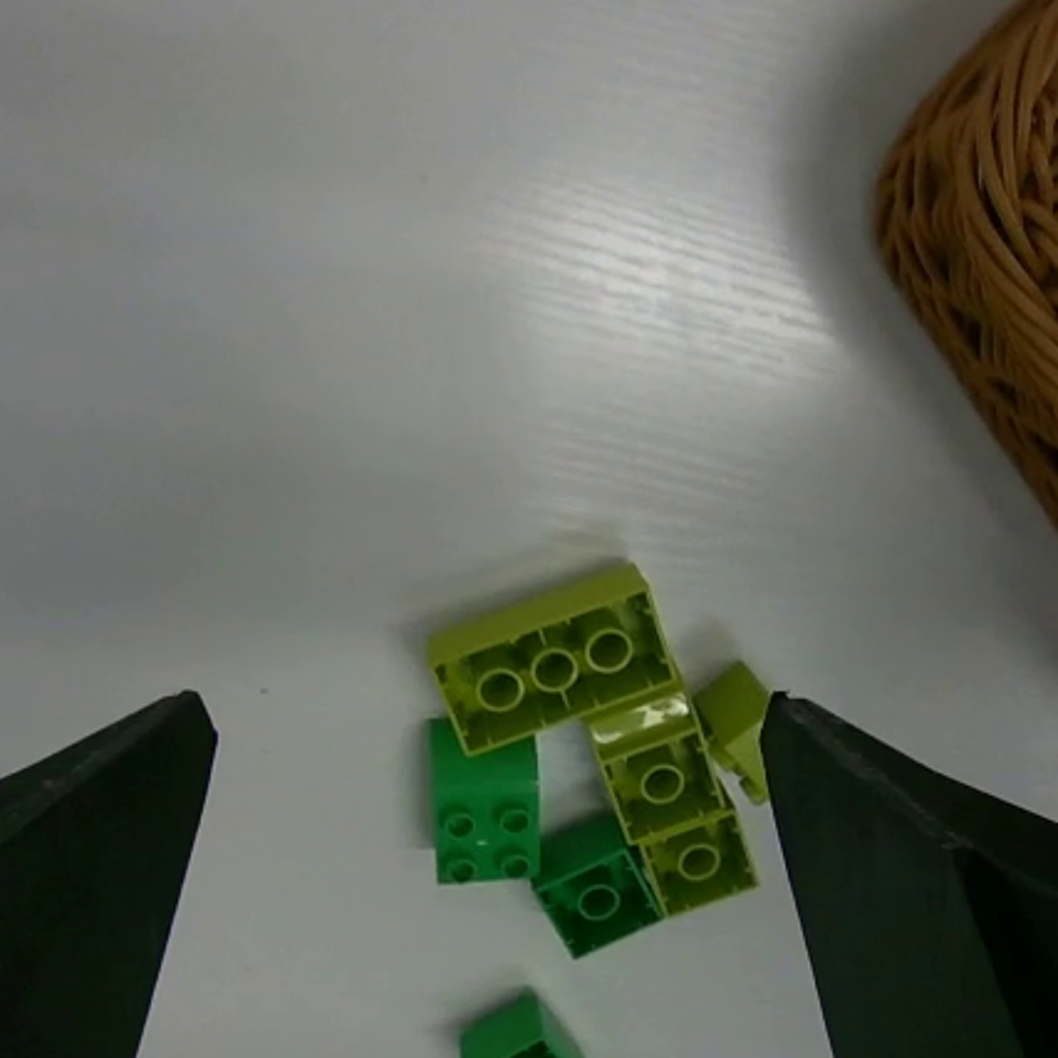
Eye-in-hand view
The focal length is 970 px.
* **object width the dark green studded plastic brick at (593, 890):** 3 centimeters
